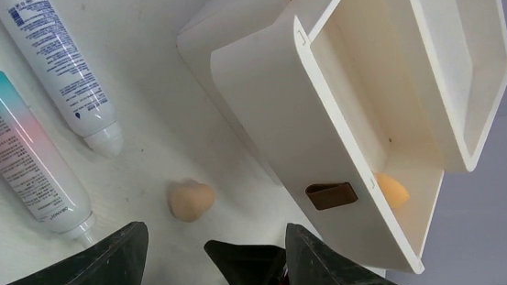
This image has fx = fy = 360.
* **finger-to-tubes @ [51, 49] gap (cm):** 23.2
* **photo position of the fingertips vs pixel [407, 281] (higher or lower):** higher
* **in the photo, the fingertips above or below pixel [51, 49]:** below
